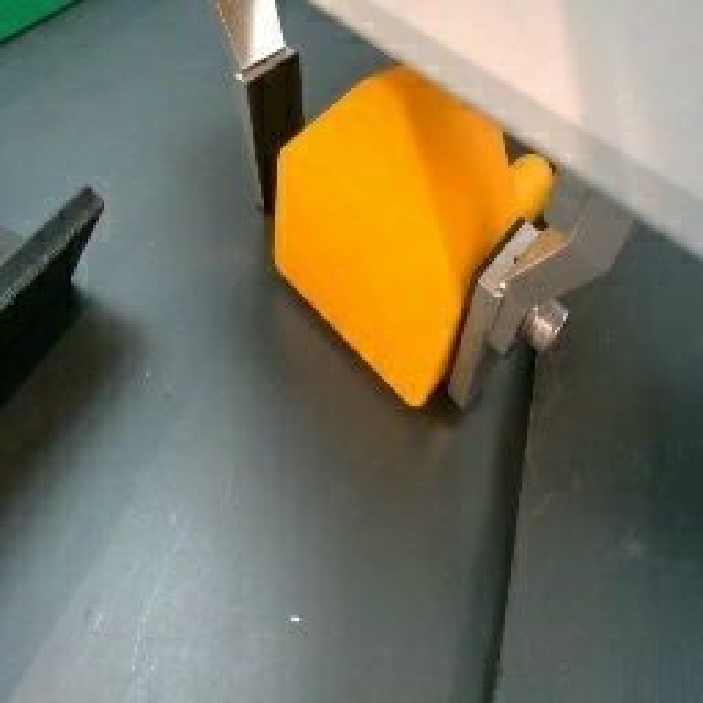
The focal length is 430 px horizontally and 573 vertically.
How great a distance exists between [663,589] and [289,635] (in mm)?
77

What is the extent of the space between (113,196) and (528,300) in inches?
5.86

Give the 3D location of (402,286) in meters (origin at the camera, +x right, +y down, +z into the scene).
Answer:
(0.015, -0.013, 0.113)

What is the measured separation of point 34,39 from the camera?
0.207 metres

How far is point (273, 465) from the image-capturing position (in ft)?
0.386

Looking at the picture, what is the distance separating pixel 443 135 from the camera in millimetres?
111

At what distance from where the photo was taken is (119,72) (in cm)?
20.1

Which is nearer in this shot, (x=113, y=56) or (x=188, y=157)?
(x=188, y=157)

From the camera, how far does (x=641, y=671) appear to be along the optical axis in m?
0.075

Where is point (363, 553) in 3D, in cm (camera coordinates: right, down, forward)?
(0.5, 3.9, 10.9)

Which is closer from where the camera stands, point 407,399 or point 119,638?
point 119,638

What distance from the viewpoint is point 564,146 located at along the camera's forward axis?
65 mm

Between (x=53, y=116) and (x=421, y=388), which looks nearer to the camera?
(x=421, y=388)

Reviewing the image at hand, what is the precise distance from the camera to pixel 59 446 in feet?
0.374

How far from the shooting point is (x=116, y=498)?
109 millimetres

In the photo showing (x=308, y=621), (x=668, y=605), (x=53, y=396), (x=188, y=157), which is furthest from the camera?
(x=188, y=157)

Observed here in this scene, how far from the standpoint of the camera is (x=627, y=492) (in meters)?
0.093

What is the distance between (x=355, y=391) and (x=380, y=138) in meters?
0.055

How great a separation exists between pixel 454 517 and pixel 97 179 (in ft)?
0.520

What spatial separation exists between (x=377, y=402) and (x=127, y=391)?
0.073m

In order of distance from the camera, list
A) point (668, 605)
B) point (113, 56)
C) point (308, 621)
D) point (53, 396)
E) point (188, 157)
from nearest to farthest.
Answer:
point (668, 605) < point (308, 621) < point (53, 396) < point (188, 157) < point (113, 56)

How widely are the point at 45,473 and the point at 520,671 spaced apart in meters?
0.119

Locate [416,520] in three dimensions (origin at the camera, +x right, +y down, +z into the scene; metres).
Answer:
(0.019, 0.034, 0.114)
